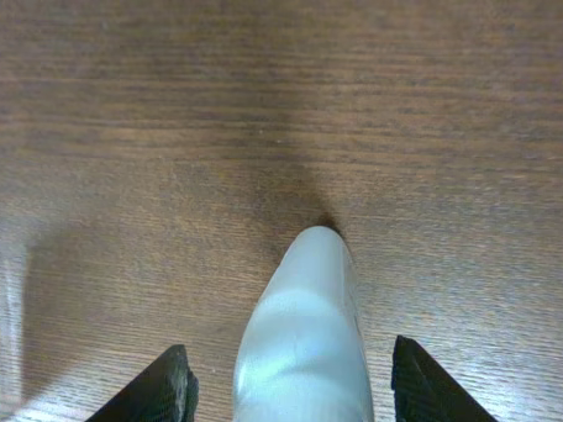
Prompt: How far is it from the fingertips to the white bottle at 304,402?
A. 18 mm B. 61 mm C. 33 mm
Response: A. 18 mm

